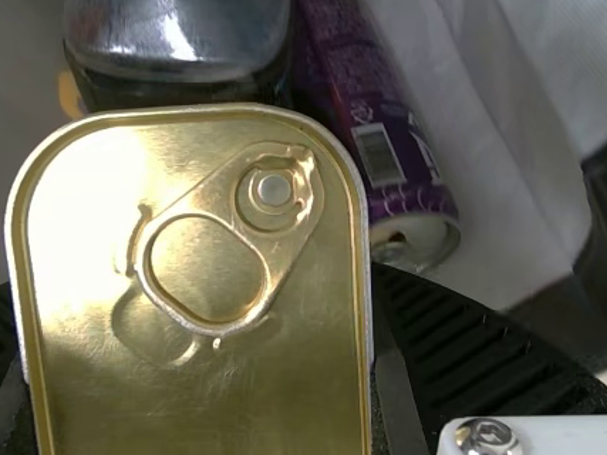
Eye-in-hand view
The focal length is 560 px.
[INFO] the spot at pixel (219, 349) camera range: 0.085 metres.
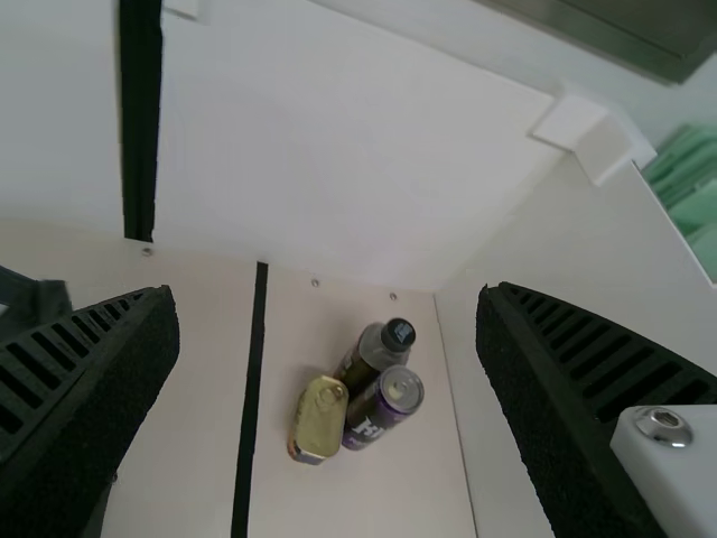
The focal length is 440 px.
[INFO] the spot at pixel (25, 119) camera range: 0.479 metres.
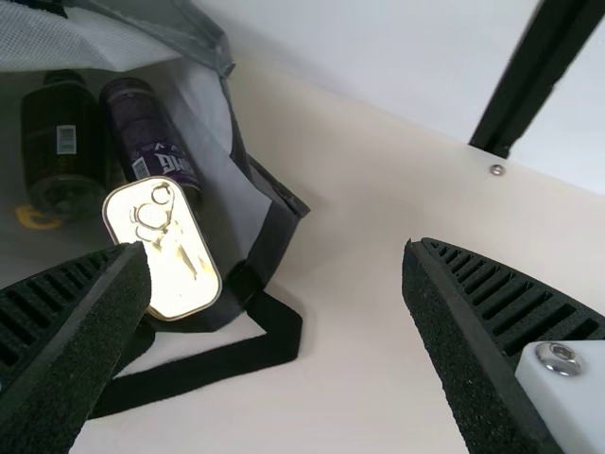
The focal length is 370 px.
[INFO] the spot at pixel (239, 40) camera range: 0.450 metres.
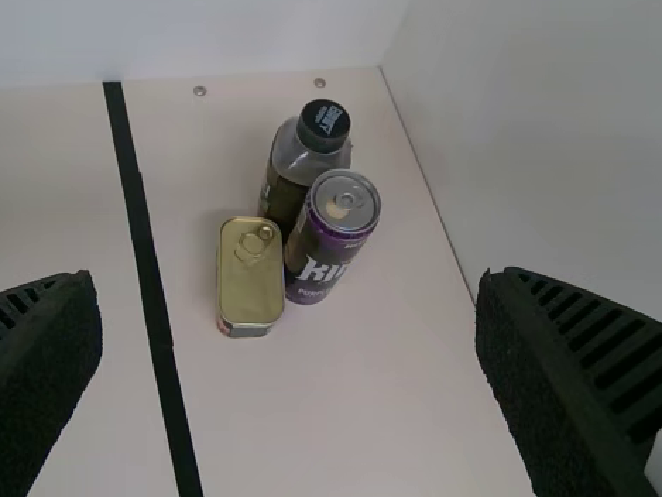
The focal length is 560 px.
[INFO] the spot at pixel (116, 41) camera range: 0.537 metres.
